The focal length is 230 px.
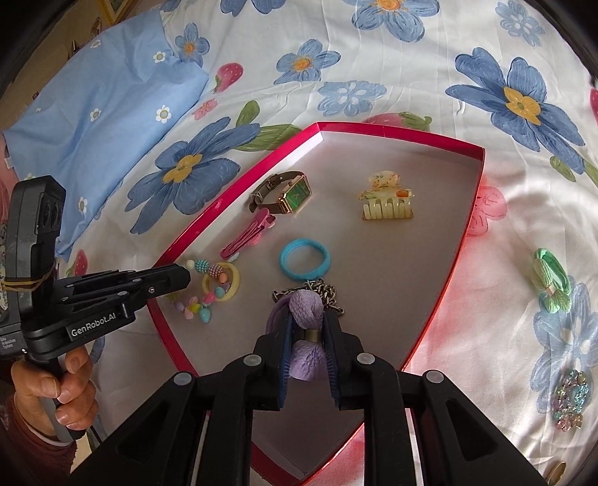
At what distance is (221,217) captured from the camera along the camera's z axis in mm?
227

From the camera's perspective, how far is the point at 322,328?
113mm

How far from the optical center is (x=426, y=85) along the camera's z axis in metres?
0.258

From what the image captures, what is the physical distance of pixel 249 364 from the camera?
74mm

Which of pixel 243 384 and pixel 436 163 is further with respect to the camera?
pixel 436 163

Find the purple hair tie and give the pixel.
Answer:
[305,318]

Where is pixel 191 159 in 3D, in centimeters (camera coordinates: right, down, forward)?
(-19.7, -17.2, 34.8)

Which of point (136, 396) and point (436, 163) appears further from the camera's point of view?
point (436, 163)

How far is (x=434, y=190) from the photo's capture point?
17.0cm

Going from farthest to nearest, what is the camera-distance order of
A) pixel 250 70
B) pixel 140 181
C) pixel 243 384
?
pixel 250 70 → pixel 140 181 → pixel 243 384

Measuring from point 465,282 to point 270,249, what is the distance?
152mm

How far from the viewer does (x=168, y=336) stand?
0.144m

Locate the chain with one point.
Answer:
(321, 292)

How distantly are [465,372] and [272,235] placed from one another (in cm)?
17.9

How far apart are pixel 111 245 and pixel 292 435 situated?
0.384m

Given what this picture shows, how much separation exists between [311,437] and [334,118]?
375mm

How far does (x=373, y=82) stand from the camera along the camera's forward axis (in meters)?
0.293

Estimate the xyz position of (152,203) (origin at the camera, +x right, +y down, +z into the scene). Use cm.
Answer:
(-24.8, -8.8, 31.4)

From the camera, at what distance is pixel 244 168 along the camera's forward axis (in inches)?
11.28
